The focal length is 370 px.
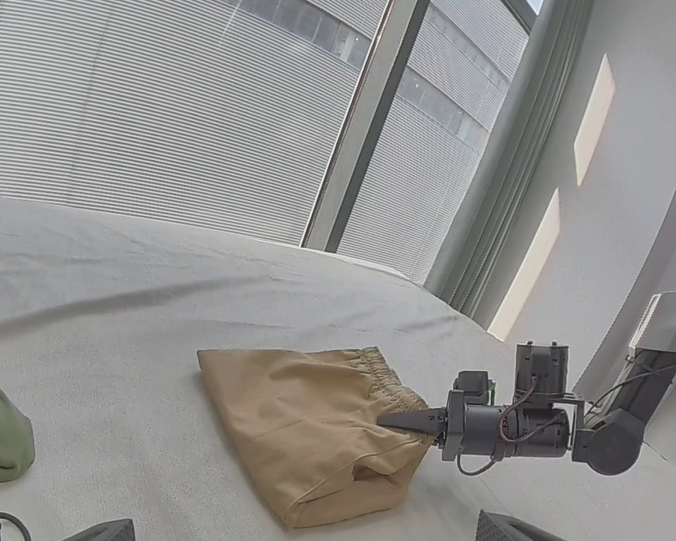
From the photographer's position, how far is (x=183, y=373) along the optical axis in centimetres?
41.2

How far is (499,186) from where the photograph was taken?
1.914 metres

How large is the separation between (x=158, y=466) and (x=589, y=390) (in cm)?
248.6

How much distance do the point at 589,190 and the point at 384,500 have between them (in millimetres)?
2149

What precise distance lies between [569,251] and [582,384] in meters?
0.739

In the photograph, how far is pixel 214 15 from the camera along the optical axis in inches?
42.75

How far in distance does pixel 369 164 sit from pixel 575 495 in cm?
134.7

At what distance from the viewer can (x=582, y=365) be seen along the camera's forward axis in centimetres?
173.9

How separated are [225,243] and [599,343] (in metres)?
1.878

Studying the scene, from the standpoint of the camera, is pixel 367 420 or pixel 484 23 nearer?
pixel 367 420

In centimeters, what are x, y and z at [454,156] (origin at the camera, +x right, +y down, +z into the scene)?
(58.3, -57.9, 181.4)

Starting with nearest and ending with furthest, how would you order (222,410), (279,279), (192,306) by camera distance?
(222,410) → (192,306) → (279,279)

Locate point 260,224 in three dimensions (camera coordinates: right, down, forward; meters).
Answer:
(-0.314, -0.194, 1.489)

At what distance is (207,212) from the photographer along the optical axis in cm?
133.2

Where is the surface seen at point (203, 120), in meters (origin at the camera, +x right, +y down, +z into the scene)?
(-0.450, -0.531, 1.200)

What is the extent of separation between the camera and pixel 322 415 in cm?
38.7

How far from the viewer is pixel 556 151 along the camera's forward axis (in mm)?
1986

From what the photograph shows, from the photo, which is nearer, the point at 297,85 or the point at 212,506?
the point at 212,506

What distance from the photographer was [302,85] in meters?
1.369

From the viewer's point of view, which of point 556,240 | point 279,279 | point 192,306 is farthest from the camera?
point 556,240

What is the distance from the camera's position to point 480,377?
1.327 ft

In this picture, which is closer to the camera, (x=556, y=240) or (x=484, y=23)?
(x=484, y=23)

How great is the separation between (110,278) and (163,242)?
0.337m
